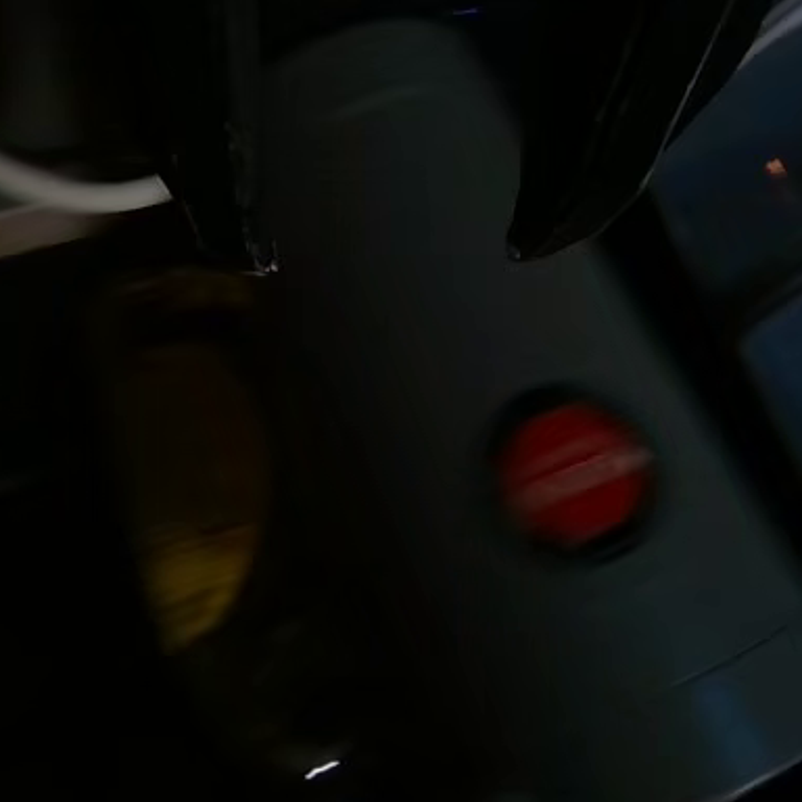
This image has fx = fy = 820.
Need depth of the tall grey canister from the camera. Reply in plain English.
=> The camera is 21.5 centimetres from the tall grey canister.
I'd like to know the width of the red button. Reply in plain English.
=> About 4.3 centimetres across.
